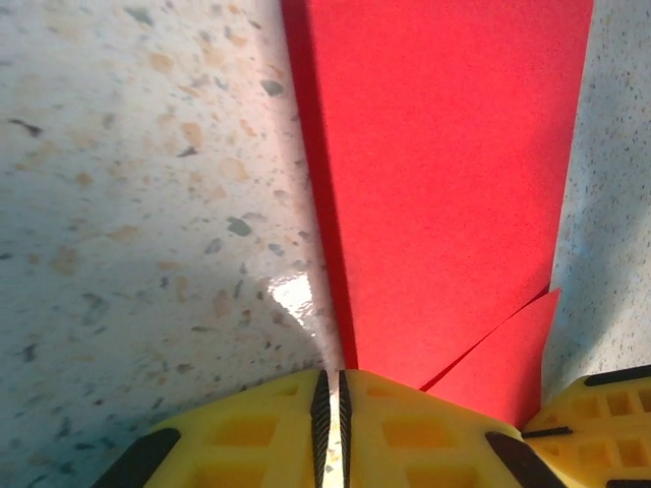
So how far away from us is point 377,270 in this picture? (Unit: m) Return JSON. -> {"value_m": 0.093}
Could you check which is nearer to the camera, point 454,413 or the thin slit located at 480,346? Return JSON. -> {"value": "point 454,413"}
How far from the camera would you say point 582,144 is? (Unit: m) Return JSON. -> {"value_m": 0.154}
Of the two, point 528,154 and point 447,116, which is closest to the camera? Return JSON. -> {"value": "point 447,116"}
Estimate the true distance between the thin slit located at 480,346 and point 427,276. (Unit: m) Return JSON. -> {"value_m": 0.042}
